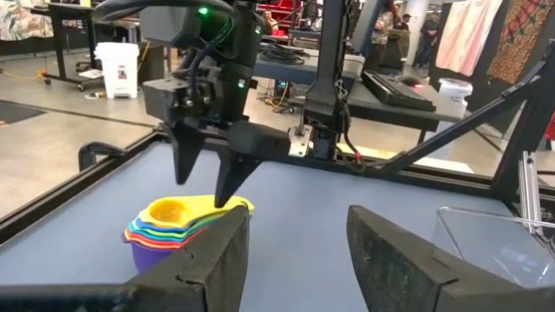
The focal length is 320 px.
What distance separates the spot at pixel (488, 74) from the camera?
3.98 m
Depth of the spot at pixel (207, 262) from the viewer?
0.07 m
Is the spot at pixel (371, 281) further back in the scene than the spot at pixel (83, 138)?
No
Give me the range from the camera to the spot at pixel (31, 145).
2.45 m
